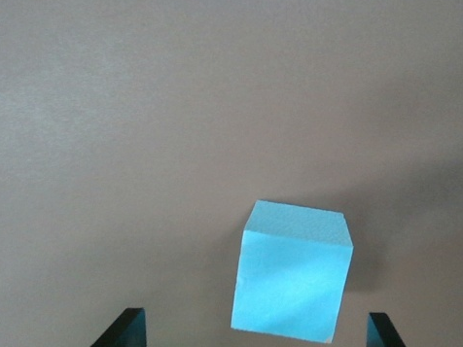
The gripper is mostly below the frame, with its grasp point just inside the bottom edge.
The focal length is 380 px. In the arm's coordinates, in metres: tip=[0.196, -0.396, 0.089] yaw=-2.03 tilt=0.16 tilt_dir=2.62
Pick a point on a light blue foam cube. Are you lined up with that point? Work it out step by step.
Light blue foam cube: pixel (295, 247)
Spot straight below the gripper: (261, 284)
Gap right in the image ≈ 0.018 m
Gap up in the image ≈ 0.021 m
Image right, in the arm's axes = (cos(yaw), sin(yaw)) = (cos(-2.03), sin(-2.03)) = (-0.443, -0.896)
Image up, in the arm's axes = (-sin(yaw), cos(yaw)) = (0.896, -0.443)
Move = gap right × image right + gap up × image up = 0.018 × (-0.443, -0.896) + 0.021 × (0.896, -0.443) = (0.011, -0.025) m
Target = tip + move = (0.196, -0.396) + (0.011, -0.025) = (0.207, -0.421) m
Distance to move = √(0.011² + (-0.025)²) = 0.027 m
Lined up (within 0.02 m)? 0.027 ≥ 0.02, so no
